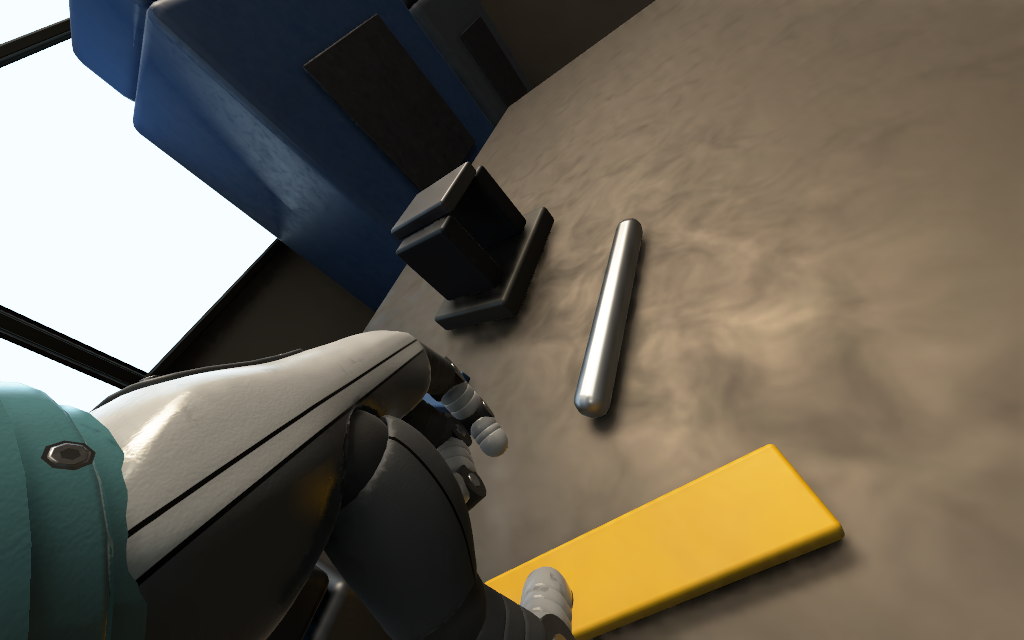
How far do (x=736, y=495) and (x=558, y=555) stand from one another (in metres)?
0.109

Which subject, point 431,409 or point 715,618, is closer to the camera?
point 431,409

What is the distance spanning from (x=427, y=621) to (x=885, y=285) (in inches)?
11.51

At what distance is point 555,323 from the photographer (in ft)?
1.296

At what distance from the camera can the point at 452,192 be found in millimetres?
417

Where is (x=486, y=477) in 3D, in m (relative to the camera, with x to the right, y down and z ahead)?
(-0.022, 0.137, 0.324)

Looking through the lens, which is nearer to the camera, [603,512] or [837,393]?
[837,393]

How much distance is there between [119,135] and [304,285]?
31.33 inches

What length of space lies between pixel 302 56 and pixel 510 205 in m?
1.225

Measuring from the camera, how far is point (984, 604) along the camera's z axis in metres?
0.138

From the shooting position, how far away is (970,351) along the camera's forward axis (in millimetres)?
182

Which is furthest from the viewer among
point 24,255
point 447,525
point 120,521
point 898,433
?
point 24,255

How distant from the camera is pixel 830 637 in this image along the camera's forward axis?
155 millimetres

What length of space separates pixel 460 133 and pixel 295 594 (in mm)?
1869

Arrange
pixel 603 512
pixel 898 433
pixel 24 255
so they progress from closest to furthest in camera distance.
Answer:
pixel 898 433 → pixel 603 512 → pixel 24 255

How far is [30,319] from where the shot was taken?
1187 mm

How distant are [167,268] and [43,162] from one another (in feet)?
1.437

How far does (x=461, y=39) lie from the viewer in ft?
6.759

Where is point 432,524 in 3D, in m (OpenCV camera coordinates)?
(-0.017, 0.043, 0.079)

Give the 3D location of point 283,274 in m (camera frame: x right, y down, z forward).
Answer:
(-1.059, -0.211, 1.733)

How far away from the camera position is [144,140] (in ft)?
4.638

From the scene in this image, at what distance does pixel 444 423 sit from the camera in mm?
160

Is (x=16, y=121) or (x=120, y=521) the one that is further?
(x=16, y=121)
